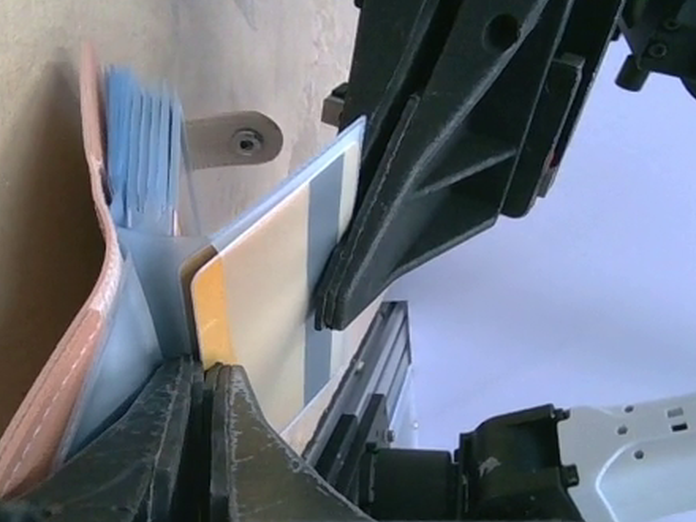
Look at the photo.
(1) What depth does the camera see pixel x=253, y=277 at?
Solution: 145 mm
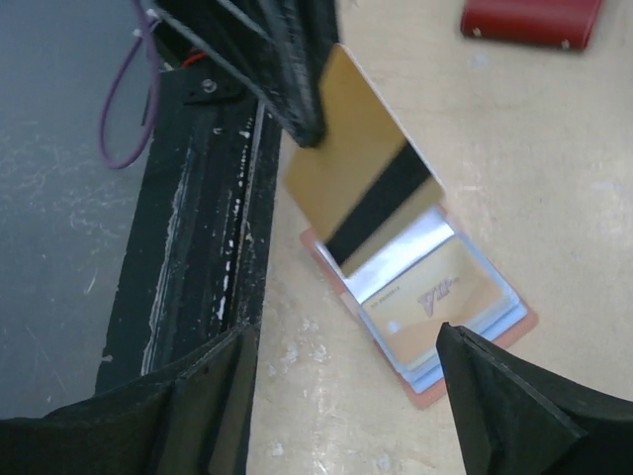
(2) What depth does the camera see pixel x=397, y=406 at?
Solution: 296 mm
